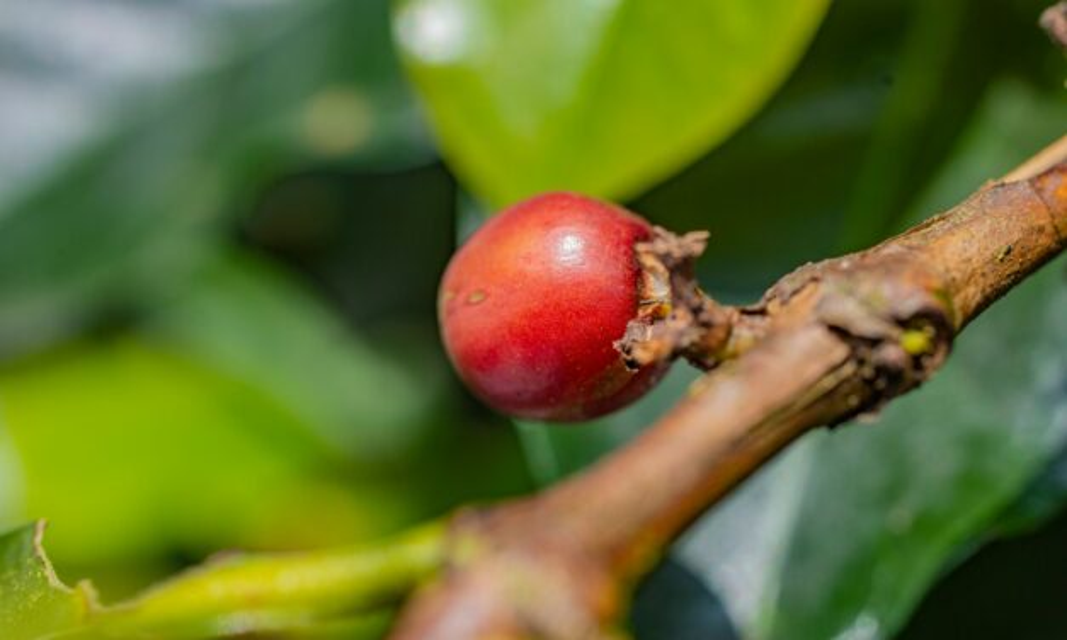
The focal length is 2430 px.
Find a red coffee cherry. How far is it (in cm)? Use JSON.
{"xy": [547, 308], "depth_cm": 14.9}
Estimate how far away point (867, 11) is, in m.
0.19
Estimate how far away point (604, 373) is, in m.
0.15
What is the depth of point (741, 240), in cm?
19.2
